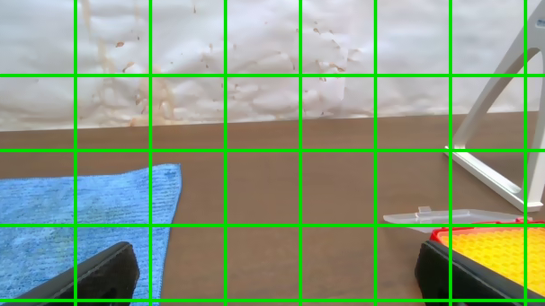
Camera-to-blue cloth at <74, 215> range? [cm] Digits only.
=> 35.0
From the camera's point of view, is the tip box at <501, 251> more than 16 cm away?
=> Yes.
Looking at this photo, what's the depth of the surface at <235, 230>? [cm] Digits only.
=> 34.3
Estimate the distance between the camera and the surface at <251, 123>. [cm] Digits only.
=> 61.1
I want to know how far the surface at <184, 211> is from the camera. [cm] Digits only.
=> 36.9
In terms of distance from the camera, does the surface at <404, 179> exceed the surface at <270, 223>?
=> Yes.
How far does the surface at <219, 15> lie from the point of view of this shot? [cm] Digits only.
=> 53.0
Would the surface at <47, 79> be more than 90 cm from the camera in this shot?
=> No.
